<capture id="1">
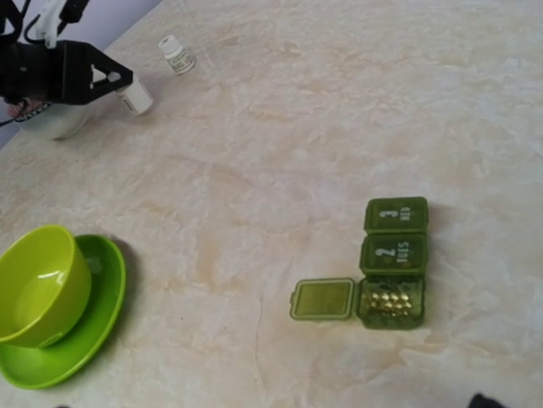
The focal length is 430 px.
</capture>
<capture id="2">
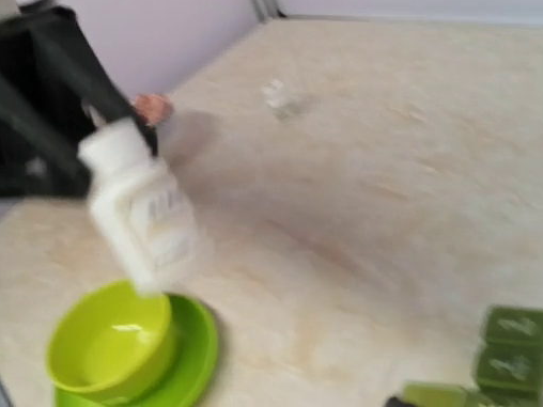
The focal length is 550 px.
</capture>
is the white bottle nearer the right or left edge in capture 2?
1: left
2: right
1
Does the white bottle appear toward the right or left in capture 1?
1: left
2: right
1
